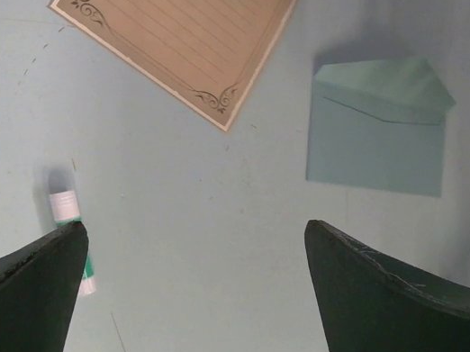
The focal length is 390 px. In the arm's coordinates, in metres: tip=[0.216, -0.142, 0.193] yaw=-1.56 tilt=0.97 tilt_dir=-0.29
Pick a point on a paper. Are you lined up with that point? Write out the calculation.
Paper: pixel (188, 21)
Where the gripper would land if it went straight down: (105, 215)
Gap right in the picture ≈ 0.074 m
Gap up in the picture ≈ 0.178 m
Picture right, in the arm's axes = (cos(yaw), sin(yaw)) = (cos(-1.56), sin(-1.56)) = (0.011, -1.000)
Picture up, in the arm's axes = (-sin(yaw), cos(yaw)) = (1.000, 0.011)
Move = gap right * picture right + gap up * picture up = 0.074 * (0.011, -1.000) + 0.178 * (1.000, 0.011) = (0.179, -0.072) m
New position = tip + move = (0.216, -0.142) + (0.179, -0.072) = (0.395, -0.214) m
Length of the move = sqrt(0.179^2 + (-0.072)^2) = 0.193 m
Lined up (within 0.02 m)? 0.193 >= 0.02, so no
